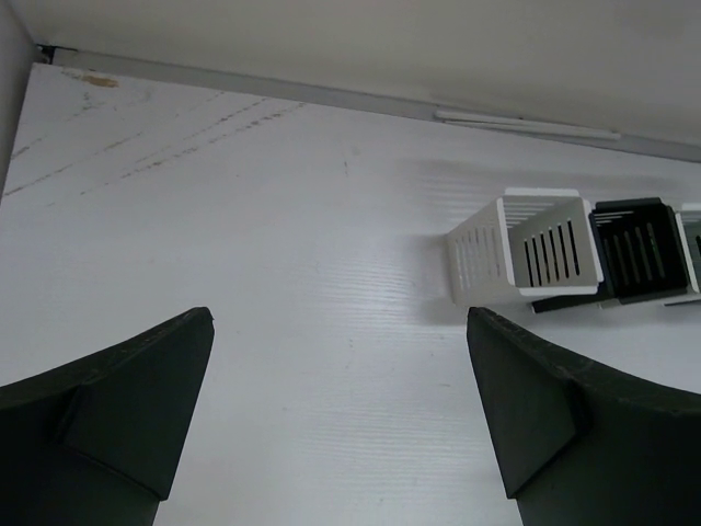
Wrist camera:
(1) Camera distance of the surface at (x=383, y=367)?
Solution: roughly 39.3 centimetres
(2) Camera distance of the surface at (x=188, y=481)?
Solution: roughly 34.2 centimetres
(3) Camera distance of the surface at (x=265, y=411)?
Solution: roughly 36.5 centimetres
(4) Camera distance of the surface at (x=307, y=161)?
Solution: roughly 42.1 centimetres
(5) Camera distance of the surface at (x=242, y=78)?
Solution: roughly 43.7 centimetres
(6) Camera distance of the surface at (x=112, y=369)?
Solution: roughly 9.1 centimetres
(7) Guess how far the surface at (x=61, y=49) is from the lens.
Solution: roughly 40.9 centimetres
